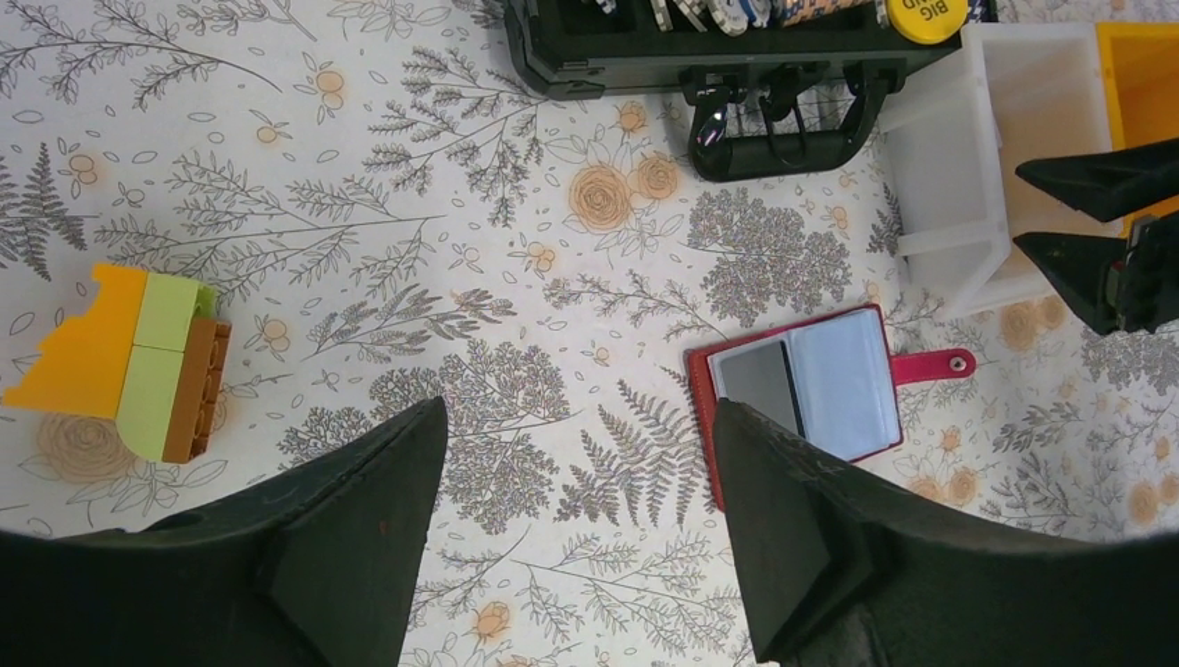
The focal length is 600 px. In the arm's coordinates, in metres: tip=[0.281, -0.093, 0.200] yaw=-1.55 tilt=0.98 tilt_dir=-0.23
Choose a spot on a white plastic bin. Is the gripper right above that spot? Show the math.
White plastic bin: at (960, 149)
Spot straight below the gripper: (469, 393)
Gap right in the picture ≈ 0.300 m
Gap up in the picture ≈ 0.157 m
Picture right, in the arm's axes = (cos(yaw), sin(yaw)) = (cos(-1.55), sin(-1.55)) = (0.021, -1.000)
Picture up, in the arm's axes = (-sin(yaw), cos(yaw)) = (1.000, 0.021)
Move = gap right · picture right + gap up · picture up = 0.300 · (0.021, -1.000) + 0.157 · (1.000, 0.021) = (0.163, -0.297) m
Goal = tip + move = (0.281, -0.093) + (0.163, -0.297) = (0.444, -0.390) m
Length of the move = √(0.163² + (-0.297)²) = 0.339 m
Lined up (within 0.02 m)? 0.339 ≥ 0.02, so no
